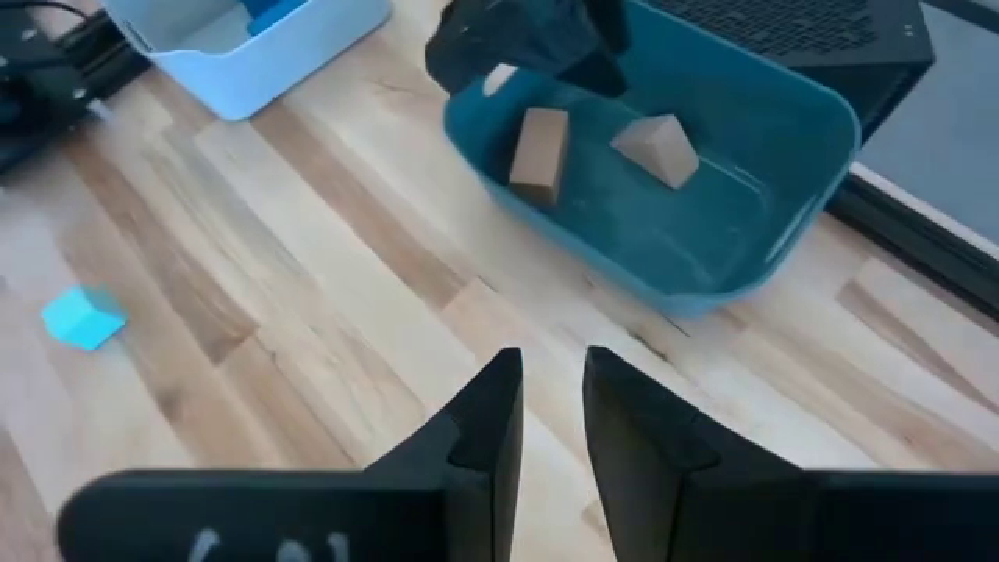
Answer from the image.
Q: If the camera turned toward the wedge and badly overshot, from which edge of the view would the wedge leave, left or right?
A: left
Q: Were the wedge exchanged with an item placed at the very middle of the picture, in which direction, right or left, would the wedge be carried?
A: left
